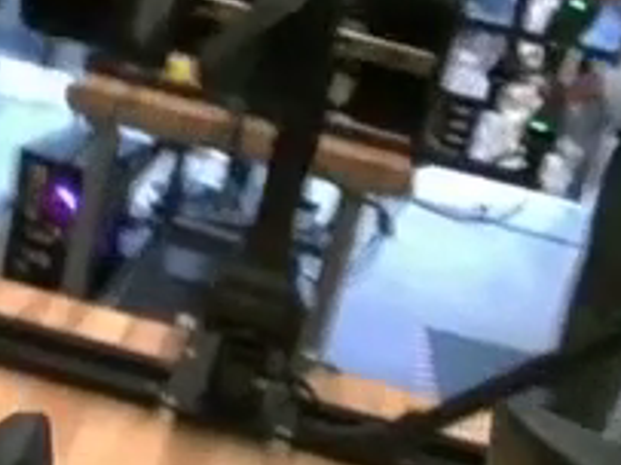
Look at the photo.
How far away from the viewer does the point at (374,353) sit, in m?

approximately 3.351m

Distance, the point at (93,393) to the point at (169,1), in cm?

approximately 60.5cm

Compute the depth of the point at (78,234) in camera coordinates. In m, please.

approximately 2.390m

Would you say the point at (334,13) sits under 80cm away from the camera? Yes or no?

yes

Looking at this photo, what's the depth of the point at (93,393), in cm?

approximately 92.9cm

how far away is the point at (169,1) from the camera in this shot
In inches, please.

approximately 15.7in

